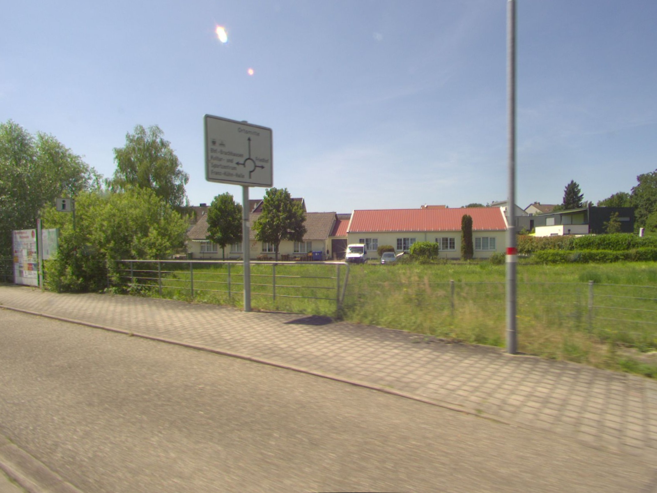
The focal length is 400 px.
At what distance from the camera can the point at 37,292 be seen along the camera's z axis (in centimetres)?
1347

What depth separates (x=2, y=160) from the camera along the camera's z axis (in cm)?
1954

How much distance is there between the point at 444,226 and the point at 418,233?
3494 mm

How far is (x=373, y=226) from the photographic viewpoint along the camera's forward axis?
54398 mm

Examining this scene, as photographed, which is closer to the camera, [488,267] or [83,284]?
[83,284]

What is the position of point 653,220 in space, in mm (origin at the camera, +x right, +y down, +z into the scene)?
(61734, -4707, 72897)

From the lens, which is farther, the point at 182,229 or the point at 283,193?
the point at 283,193

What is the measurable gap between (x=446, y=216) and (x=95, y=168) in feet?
143

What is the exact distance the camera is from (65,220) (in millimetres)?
15280

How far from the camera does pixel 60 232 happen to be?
1434 centimetres

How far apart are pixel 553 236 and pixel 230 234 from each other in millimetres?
41222

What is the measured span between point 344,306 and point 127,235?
9353 millimetres

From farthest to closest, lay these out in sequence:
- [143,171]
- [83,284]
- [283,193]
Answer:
[283,193] > [143,171] > [83,284]

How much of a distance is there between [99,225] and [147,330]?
293 inches

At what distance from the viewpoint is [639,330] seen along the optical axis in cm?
827

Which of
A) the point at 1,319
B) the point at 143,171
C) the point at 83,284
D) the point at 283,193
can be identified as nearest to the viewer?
the point at 1,319

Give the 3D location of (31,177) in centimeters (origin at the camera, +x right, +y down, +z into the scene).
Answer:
(-1230, -274, 1762)

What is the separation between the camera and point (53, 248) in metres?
14.3

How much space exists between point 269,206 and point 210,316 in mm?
36262

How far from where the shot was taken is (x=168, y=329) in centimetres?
716

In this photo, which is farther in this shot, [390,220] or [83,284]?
[390,220]

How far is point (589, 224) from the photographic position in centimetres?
5733

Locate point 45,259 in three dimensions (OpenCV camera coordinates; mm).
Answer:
(-9154, 415, 13703)
